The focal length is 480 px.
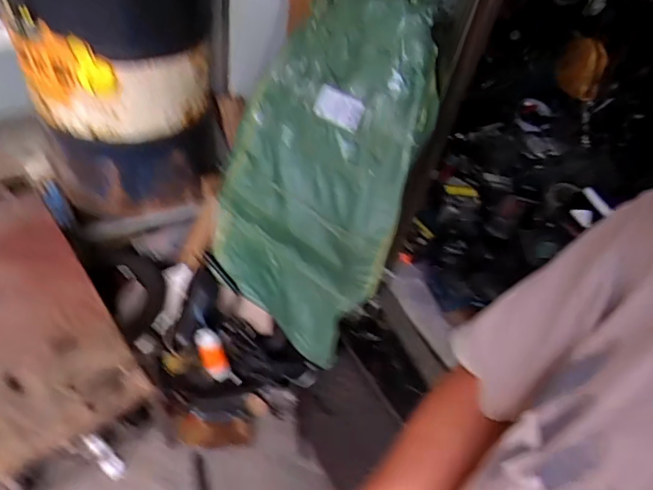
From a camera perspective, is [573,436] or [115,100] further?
[115,100]

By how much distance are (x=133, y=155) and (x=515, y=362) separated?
1386 millimetres

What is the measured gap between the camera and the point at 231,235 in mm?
1525

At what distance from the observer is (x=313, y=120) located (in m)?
1.332

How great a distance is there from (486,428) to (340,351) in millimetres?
1160

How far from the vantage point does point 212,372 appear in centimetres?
147.6

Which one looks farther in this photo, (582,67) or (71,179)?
(582,67)

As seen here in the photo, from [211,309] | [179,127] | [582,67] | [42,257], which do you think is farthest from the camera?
[582,67]

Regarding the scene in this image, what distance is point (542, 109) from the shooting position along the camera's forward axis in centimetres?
250.9

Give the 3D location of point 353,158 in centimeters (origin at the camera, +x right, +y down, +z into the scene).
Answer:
(7.1, -22.4, 124.1)

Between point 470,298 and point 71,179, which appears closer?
point 71,179

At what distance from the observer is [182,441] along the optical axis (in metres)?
1.376

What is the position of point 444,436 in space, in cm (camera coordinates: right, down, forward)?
(10.3, 16.7, 42.0)

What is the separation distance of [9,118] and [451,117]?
1.583m

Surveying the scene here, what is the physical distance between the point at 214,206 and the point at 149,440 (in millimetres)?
706

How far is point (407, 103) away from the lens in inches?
47.79

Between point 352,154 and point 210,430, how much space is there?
2.932 feet

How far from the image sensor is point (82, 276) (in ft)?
4.316

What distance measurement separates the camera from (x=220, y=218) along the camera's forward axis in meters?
1.522

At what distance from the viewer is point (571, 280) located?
0.349 metres

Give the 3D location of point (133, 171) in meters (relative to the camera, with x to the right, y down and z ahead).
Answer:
(-0.612, -0.234, 1.528)

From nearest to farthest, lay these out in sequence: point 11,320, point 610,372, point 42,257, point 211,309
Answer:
1. point 610,372
2. point 11,320
3. point 42,257
4. point 211,309

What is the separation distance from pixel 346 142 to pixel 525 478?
3.349 ft
